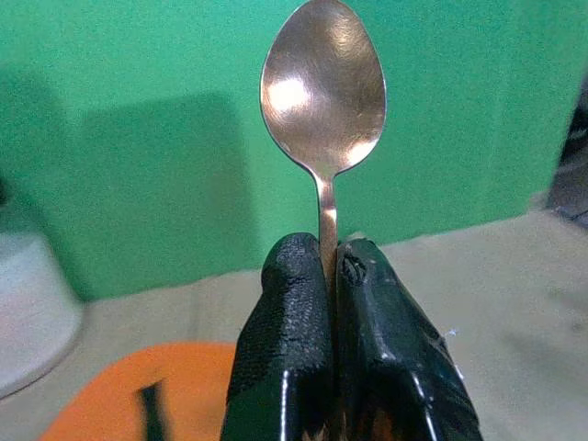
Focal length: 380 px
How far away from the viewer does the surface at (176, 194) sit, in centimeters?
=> 35.1 cm
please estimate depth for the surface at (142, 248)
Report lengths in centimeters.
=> 36.9 cm
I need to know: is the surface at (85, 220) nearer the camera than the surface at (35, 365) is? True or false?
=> False
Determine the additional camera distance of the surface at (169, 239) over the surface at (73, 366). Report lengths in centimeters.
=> 6.4 cm
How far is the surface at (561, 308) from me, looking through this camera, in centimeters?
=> 32.9 cm
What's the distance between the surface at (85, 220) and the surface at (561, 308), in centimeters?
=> 43.6 cm
